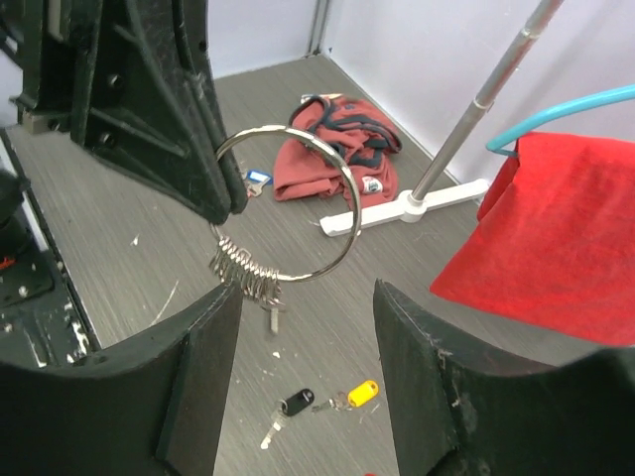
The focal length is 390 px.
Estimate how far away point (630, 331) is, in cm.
44.9
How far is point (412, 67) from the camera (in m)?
0.82
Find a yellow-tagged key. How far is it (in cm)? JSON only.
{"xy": [362, 394], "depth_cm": 53.3}
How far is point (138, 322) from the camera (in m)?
0.53
